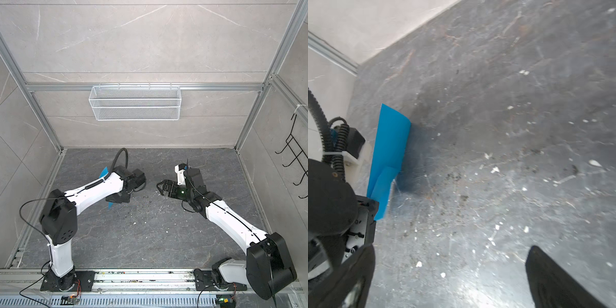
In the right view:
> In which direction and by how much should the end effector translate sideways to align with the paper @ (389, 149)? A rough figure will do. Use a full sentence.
The left-right offset of the paper @ (389, 149) with respect to the end effector is 11 cm left.
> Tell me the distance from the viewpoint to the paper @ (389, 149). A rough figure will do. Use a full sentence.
In this image, the depth of the paper @ (389, 149) is roughly 33 cm.
